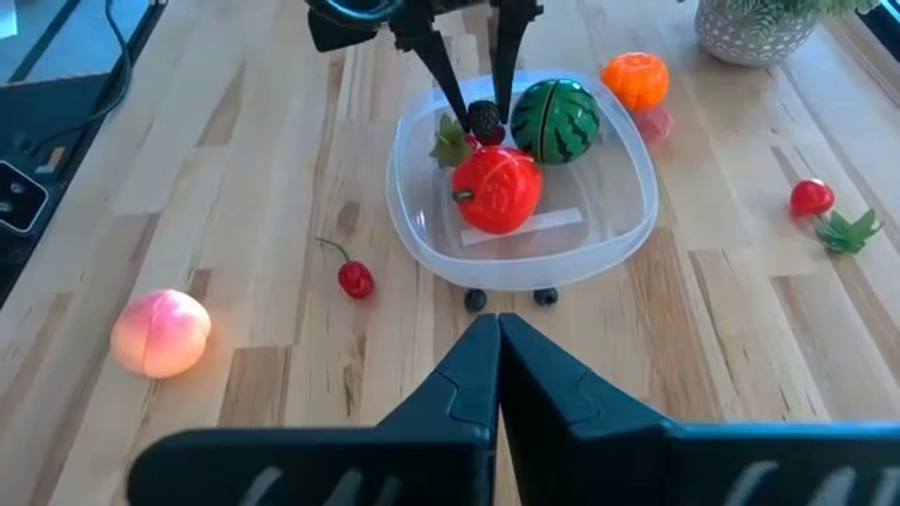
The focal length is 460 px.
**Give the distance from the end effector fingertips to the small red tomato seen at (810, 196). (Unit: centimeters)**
approx. 31.8cm

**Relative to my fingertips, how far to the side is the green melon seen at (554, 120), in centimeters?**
right: 5.6cm

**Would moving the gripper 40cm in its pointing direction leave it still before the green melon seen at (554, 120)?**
no

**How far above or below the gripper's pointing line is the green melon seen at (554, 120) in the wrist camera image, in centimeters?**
up: 3.2cm

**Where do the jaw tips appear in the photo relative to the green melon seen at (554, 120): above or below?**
below

